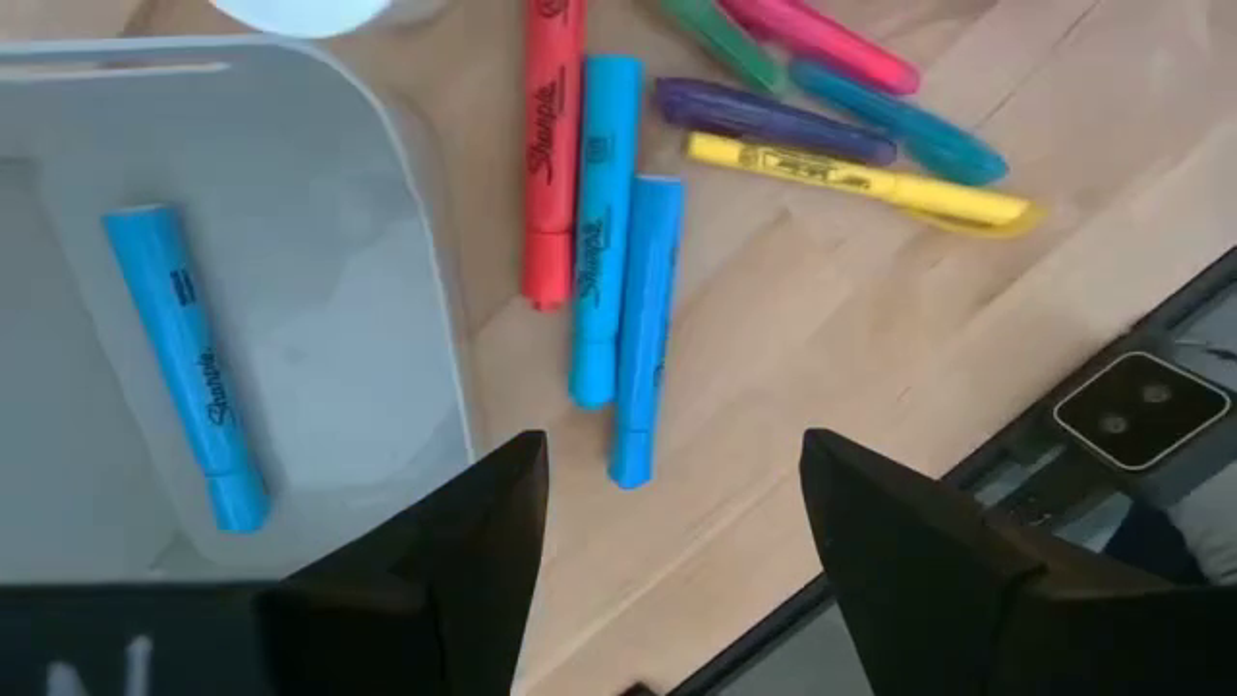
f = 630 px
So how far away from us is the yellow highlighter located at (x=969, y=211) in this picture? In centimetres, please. ~22.5 cm
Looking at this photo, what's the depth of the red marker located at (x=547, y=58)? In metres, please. ~0.185 m
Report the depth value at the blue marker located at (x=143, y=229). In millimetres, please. ~189 mm
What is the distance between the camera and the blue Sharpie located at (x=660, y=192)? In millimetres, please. ~205 mm
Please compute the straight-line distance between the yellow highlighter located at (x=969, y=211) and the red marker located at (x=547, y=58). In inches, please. ~6.2 in
